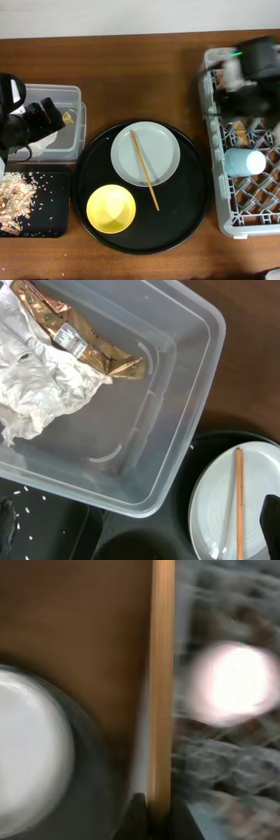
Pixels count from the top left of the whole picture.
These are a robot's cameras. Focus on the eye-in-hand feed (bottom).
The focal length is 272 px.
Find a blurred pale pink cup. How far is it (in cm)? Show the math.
Position in the image: (235, 681)
Edges: (236, 642), (236, 724)
Size in pixels = 724 − 642 = 82 px
Physical size ≈ 9.6 cm
Distance from the camera = focal length × physical size ÷ size in pixels = 272 × 9.6 ÷ 82 = 31.8 cm
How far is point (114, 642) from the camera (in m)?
0.331
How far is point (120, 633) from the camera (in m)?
0.332
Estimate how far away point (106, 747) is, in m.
0.318
